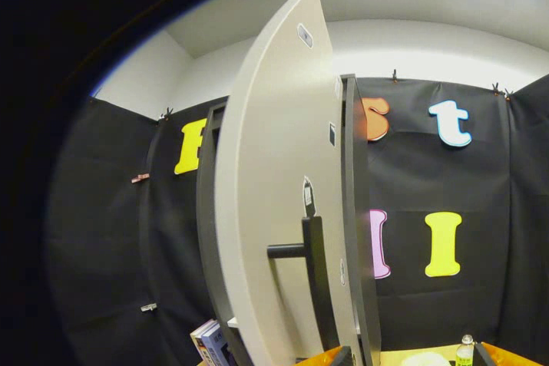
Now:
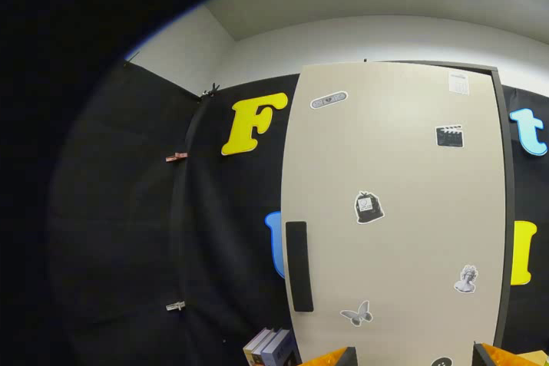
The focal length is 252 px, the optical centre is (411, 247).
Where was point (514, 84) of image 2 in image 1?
[441, 77]
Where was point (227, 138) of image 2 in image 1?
[178, 159]
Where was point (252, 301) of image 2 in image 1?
[207, 300]
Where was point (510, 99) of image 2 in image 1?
[433, 93]
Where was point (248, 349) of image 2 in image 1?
[194, 335]
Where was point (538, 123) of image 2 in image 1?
[462, 114]
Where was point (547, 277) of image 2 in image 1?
[480, 267]
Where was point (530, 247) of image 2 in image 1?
[456, 238]
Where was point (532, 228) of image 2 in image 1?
[456, 218]
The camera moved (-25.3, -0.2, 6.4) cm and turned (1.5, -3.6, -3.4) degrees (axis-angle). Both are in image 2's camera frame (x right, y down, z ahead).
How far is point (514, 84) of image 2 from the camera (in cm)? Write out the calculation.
Match in image 1: (441, 77)
Lens distortion: too large to triangulate
Estimated depth ≈ 92.0 cm
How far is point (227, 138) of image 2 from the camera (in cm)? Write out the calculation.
Match in image 1: (178, 159)
Lens distortion: too large to triangulate
Estimated depth ≈ 74.4 cm
